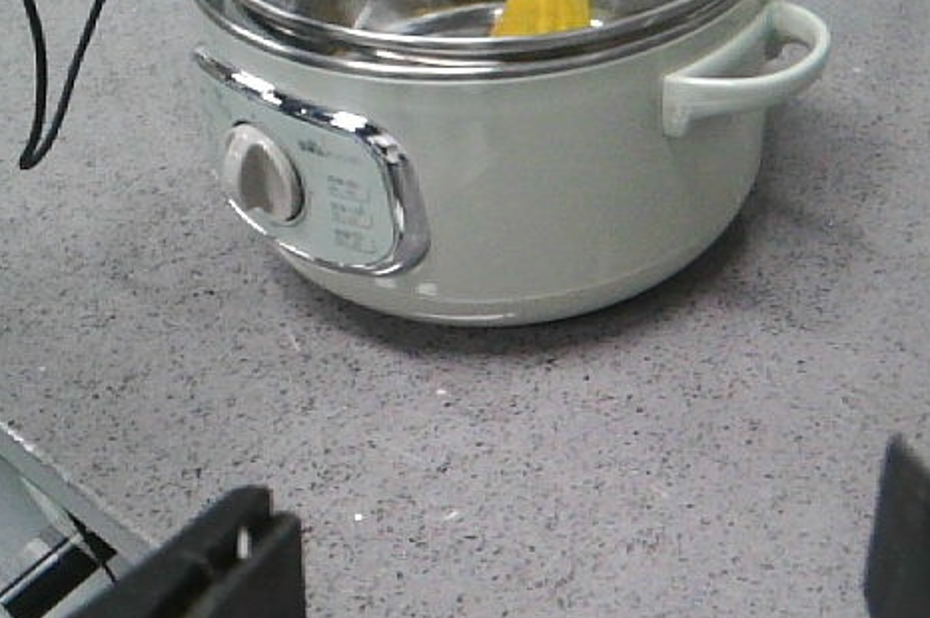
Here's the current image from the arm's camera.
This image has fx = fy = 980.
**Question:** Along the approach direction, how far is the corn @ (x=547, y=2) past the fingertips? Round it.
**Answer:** About 37 cm, forward only.

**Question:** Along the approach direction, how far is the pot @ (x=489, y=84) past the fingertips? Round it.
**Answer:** About 23 cm, forward only.

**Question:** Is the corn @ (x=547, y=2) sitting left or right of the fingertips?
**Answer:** Left, no doubt.

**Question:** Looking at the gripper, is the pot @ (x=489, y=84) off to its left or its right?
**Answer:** Left, as far as I can tell.

